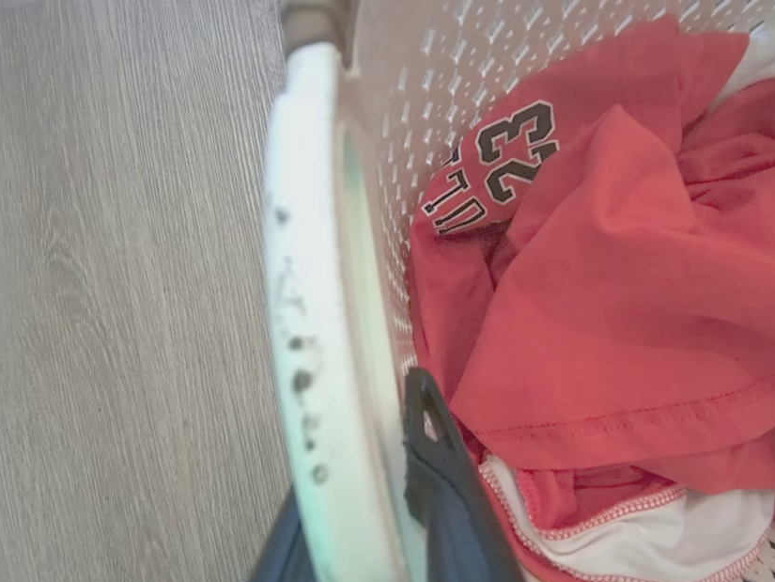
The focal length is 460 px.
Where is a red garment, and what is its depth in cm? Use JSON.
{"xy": [718, 327], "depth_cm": 13.3}
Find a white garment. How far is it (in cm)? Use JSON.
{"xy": [676, 546], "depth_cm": 15.6}
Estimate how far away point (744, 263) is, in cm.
12.2
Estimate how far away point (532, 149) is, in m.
0.163
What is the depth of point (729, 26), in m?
0.170
